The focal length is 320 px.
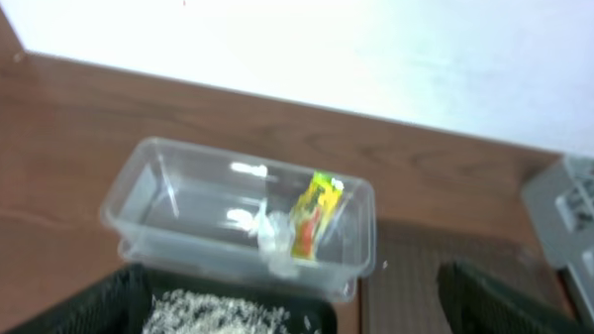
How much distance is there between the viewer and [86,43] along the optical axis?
2.012 feet

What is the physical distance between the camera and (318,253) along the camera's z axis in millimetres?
468

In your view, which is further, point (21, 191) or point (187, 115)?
point (187, 115)

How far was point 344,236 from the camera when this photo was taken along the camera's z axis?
491mm

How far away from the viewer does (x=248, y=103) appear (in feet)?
2.123

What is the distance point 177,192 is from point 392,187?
1.183 feet

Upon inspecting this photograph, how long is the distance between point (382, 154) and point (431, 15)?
24.6 centimetres

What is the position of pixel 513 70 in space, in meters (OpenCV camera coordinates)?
(0.375, -0.166, 0.556)

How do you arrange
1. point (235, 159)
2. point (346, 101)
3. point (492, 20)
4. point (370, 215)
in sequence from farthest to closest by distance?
point (346, 101), point (492, 20), point (235, 159), point (370, 215)

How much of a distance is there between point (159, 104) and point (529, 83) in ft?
2.224

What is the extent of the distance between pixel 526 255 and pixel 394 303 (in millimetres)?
247

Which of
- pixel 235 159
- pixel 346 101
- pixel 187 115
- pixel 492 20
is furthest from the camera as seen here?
pixel 346 101

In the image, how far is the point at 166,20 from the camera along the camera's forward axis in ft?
1.830

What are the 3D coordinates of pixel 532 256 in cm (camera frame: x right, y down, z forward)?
(37.6, 14.3, 51.5)

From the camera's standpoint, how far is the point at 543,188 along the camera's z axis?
0.557m

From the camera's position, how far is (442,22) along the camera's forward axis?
506 millimetres

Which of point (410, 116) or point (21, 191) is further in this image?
point (410, 116)

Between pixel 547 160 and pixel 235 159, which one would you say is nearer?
pixel 235 159

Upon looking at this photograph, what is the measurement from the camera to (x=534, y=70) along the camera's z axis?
55.1cm

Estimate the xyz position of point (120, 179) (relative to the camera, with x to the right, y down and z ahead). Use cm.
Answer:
(-21.4, 1.6, 38.4)

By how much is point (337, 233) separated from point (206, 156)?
0.739ft

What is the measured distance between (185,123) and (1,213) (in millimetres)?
296

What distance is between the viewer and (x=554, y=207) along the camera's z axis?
1.730ft
